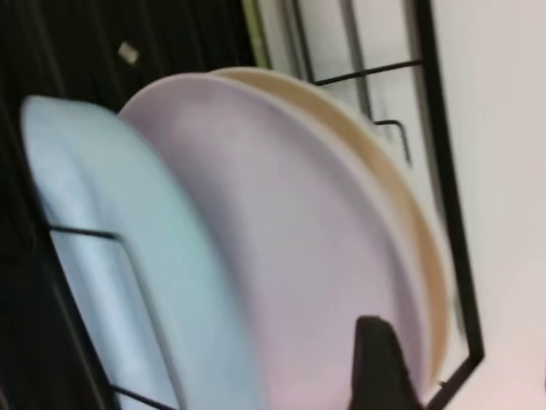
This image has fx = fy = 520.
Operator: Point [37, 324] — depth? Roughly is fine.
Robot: 27 centimetres
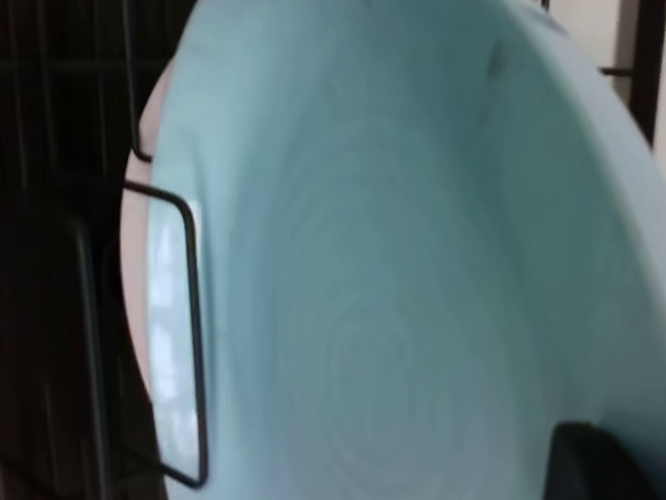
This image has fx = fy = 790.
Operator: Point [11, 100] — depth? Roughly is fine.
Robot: 27 centimetres
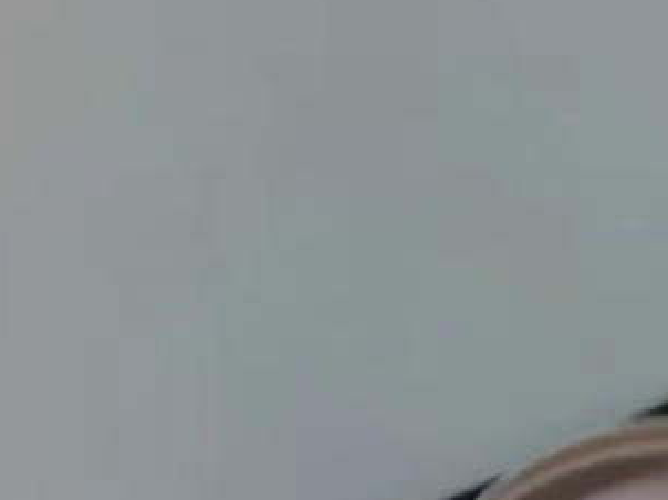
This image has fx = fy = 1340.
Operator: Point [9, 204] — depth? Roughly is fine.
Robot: 57 centimetres
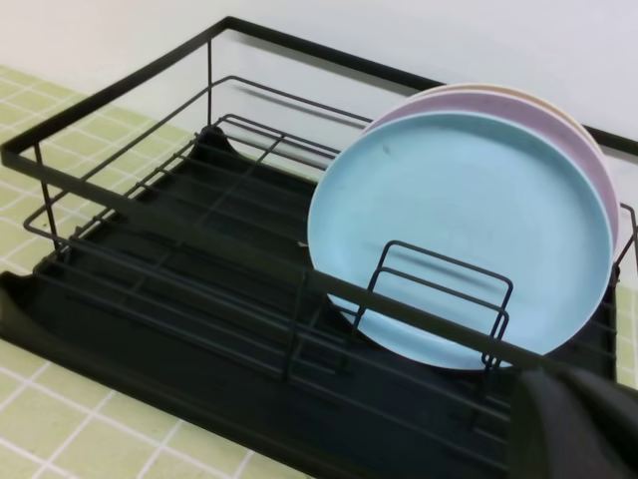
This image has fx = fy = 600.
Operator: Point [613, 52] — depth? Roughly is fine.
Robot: 47 centimetres
